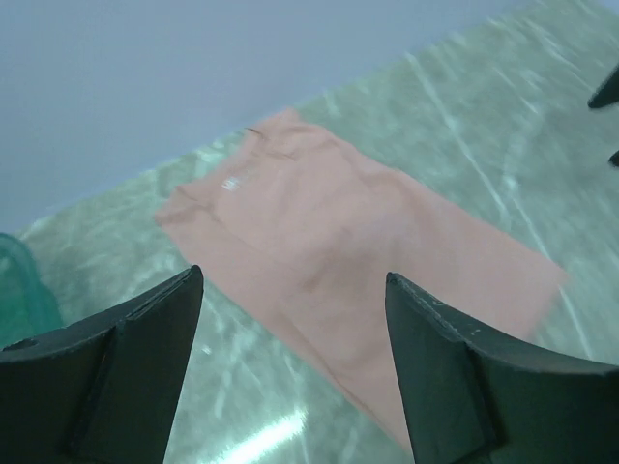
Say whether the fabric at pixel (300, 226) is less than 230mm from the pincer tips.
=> no
